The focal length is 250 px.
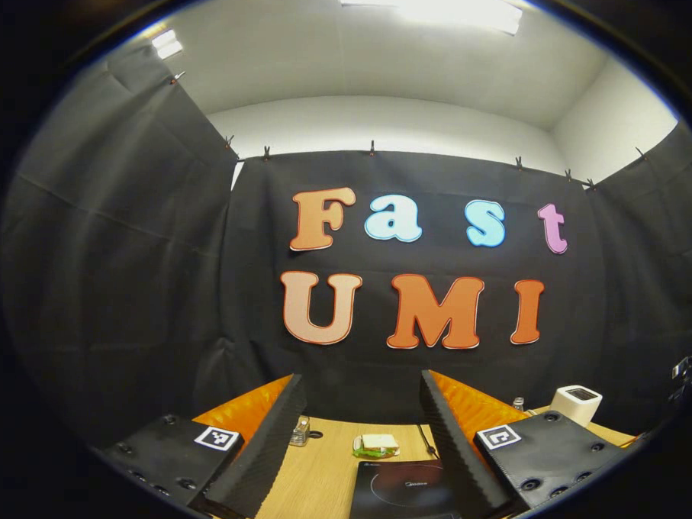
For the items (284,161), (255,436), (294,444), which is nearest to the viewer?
(255,436)

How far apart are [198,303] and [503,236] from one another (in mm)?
1171

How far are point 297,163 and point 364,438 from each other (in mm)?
1230

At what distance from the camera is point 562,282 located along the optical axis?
67.9 cm

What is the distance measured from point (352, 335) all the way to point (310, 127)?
1.857 meters

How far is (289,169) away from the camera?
1021mm

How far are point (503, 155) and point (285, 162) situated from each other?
5.699ft

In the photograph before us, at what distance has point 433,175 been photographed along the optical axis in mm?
909

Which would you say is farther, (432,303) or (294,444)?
(432,303)

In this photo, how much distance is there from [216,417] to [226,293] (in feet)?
3.018

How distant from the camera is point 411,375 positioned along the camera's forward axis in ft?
2.517

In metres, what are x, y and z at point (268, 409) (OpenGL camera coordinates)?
(-0.043, -0.090, -0.102)

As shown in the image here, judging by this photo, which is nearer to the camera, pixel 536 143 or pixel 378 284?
pixel 378 284

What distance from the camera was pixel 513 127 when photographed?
1.588 m

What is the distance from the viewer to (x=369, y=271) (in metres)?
0.874

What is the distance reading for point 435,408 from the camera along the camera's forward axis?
0.314 feet

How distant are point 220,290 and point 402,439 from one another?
3.056ft

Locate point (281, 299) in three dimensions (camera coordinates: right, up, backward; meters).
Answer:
(-0.255, -0.179, -0.931)

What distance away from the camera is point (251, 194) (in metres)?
0.997

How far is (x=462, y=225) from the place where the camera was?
2.765 ft

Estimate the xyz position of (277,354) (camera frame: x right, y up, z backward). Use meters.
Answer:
(-0.279, -0.429, -0.883)

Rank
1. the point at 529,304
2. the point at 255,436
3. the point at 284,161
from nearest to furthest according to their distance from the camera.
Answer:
the point at 255,436
the point at 529,304
the point at 284,161

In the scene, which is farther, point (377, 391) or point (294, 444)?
point (377, 391)
